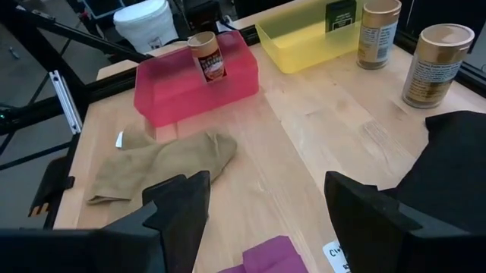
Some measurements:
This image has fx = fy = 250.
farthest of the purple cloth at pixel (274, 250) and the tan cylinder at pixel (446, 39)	The tan cylinder
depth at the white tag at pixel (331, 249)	29 centimeters
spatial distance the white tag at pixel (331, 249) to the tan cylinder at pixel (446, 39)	32 centimeters
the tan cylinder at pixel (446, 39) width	6 centimeters
